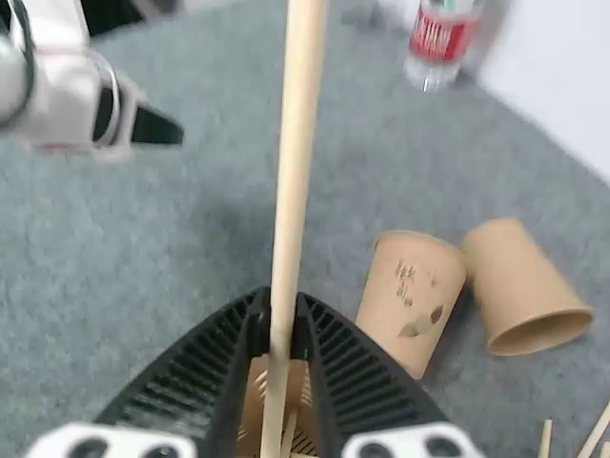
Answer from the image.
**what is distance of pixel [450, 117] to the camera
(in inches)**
17.9 inches

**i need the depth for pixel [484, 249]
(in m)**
0.327 metres

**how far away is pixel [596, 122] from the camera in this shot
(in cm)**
43.3 centimetres

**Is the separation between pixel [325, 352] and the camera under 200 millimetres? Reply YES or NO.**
YES

